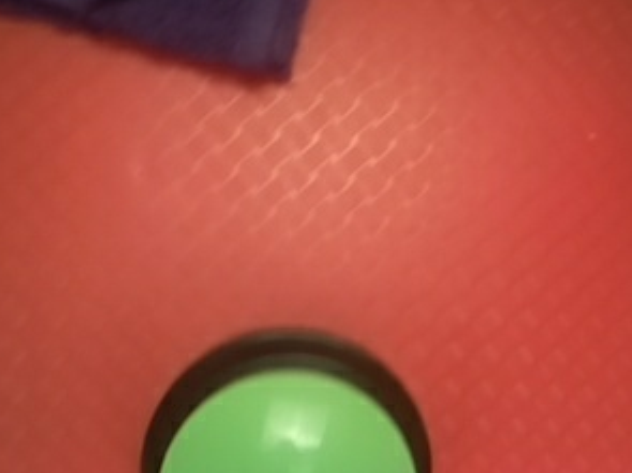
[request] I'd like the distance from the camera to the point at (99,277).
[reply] 22 centimetres
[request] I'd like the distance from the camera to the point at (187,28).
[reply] 21 centimetres
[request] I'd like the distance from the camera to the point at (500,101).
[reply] 23 centimetres
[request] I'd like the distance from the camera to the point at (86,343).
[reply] 22 centimetres
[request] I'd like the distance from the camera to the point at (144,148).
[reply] 22 centimetres
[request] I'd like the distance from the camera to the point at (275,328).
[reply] 22 centimetres
